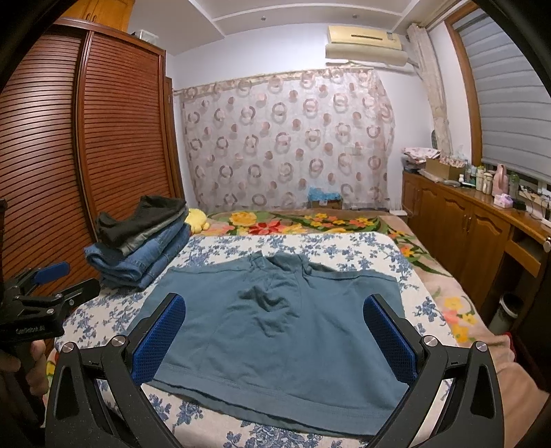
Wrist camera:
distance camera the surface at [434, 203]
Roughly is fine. Maybe 140 cm.
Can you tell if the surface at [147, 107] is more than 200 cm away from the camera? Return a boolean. False
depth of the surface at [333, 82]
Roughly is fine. That's 170 cm.
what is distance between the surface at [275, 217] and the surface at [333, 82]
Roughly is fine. Around 155 cm, point to point.
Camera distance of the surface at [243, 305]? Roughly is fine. Looks like 23 cm.
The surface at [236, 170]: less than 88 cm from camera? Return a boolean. False
